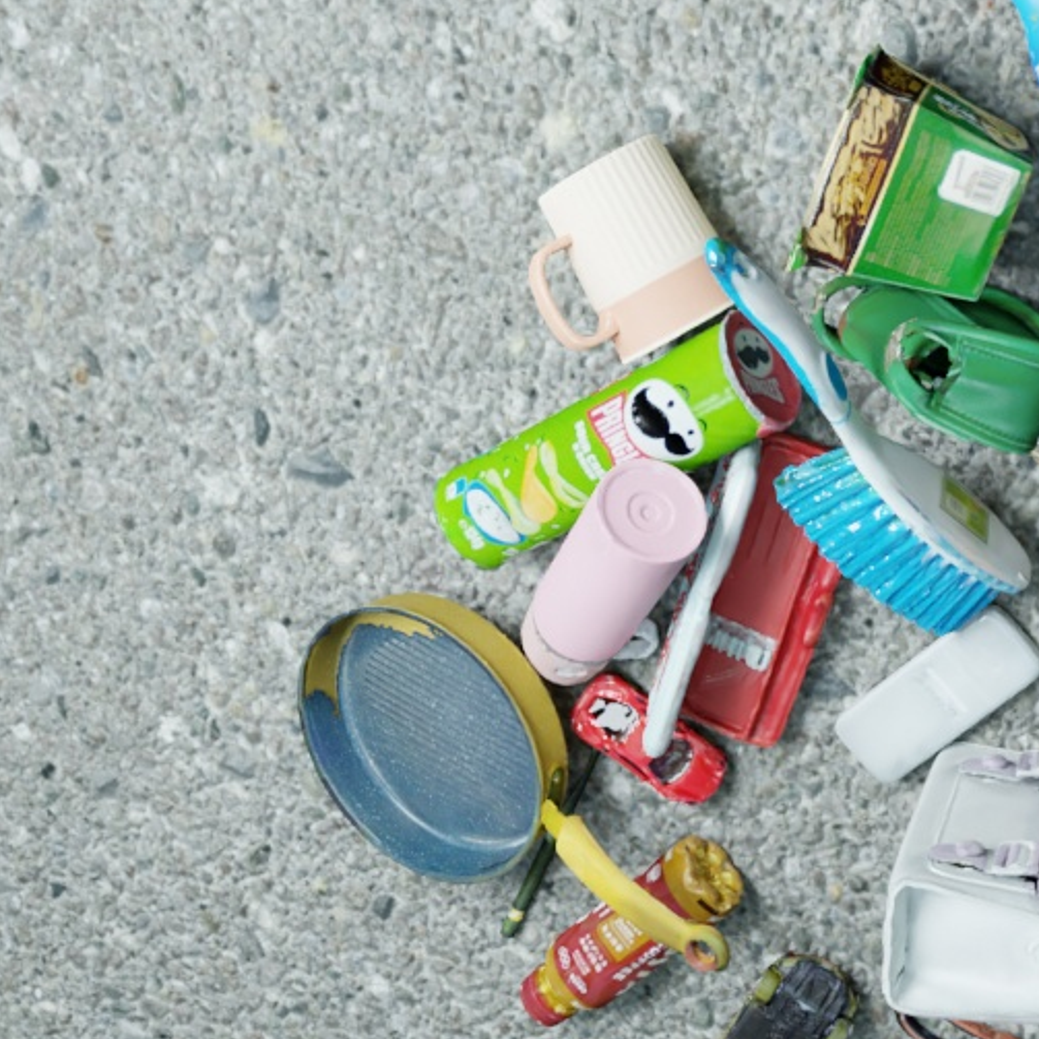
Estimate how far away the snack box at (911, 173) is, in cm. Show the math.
Opposite edges: (875, 47), (793, 270)
True span across the view ~ 12.8 cm
Span in the image = sqrt((875 - 793)**2 + (270 - 47)**2) = 238 px
Focal length ~ 1900 px
Distance from the camera = focal length * true span / span in the image = 1900 * 12.8 / 238 = 102.2 cm
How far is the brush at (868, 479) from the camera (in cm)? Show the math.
Opposite edges: (704, 242), (1027, 585)
True span across the view ~ 25.6 cm
Span in the image = sqrt((1027 - 704)**2 + (585 - 242)**2) = 471 px
Distance from the camera = focal length * true span / span in the image = 1900 * 25.6 / 471 = 103.3 cm
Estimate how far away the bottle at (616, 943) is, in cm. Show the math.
Opposite edges: (528, 1015), (729, 856)
True span across the view ~ 17.1 cm
Span in the image = sqrt((729 - 528)**2 + (1015 - 856)**2) = 256 px
Distance from the camera = focal length * true span / span in the image = 1900 * 17.1 / 256 = 126.9 cm
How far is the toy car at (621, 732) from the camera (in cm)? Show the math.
Opposite edges: (580, 693), (718, 790)
True span across the view ~ 10.8 cm
Span in the image = sqrt((718 - 580)**2 + (790 - 693)**2) = 169 px
Distance from the camera = focal length * true span / span in the image = 1900 * 10.8 / 169 = 121.4 cm
